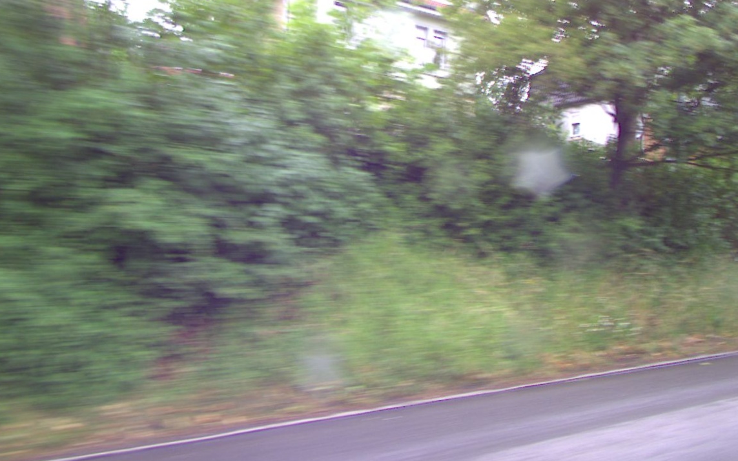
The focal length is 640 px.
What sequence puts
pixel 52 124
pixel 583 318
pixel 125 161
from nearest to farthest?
pixel 52 124 < pixel 125 161 < pixel 583 318

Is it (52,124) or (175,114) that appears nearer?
(52,124)

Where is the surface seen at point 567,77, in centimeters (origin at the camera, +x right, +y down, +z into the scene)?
(288, -214, 941)

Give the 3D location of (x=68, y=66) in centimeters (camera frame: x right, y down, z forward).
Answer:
(-290, -152, 595)

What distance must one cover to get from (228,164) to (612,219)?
6826 millimetres

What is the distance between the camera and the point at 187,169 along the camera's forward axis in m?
6.57

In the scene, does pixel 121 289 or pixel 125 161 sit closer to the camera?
pixel 121 289

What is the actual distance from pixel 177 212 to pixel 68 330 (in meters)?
1.41

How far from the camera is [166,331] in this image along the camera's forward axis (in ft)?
20.1

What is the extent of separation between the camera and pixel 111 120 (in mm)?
6272

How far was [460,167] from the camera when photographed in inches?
437

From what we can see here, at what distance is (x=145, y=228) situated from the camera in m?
5.93

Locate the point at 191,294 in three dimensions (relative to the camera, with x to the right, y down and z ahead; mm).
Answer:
(-1851, 633, 6507)

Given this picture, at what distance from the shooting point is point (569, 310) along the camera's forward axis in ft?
30.8

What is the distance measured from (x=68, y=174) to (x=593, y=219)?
8932mm

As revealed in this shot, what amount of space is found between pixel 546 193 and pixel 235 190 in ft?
21.2

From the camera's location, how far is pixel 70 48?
549cm

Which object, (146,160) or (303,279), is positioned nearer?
(146,160)

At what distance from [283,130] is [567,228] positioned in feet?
17.8

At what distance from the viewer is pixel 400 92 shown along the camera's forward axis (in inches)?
478

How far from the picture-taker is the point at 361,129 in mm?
10956

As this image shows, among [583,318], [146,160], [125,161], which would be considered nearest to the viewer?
[146,160]

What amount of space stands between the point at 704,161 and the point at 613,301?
541 centimetres
